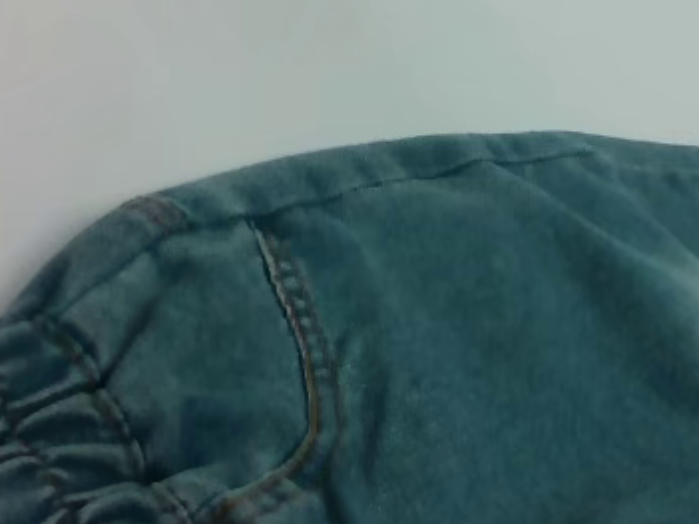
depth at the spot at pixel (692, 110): 52.9 centimeters
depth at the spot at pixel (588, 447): 34.3 centimeters
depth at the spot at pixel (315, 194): 35.8 centimeters
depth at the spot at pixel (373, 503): 29.3 centimeters
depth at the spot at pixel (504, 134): 43.5 centimeters
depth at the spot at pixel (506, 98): 46.3 centimeters
